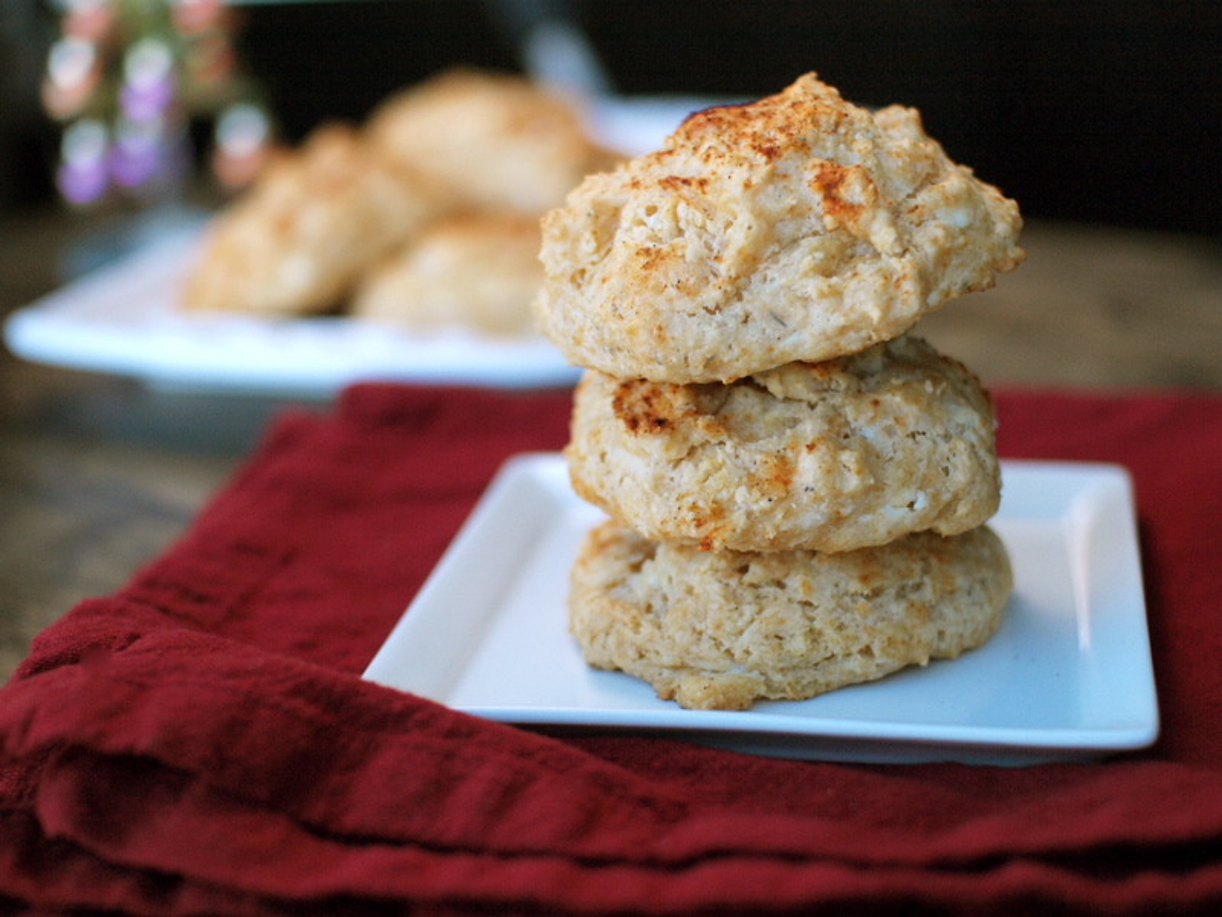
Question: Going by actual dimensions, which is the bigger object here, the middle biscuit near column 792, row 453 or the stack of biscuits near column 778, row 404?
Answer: the stack of biscuits

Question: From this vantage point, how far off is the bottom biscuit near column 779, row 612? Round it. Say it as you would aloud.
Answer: thirteen inches

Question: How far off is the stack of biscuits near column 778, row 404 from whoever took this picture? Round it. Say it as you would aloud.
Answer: thirteen inches

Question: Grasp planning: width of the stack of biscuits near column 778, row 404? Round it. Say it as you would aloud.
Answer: three inches

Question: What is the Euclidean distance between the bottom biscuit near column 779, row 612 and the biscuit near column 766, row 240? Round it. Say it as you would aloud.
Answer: three inches

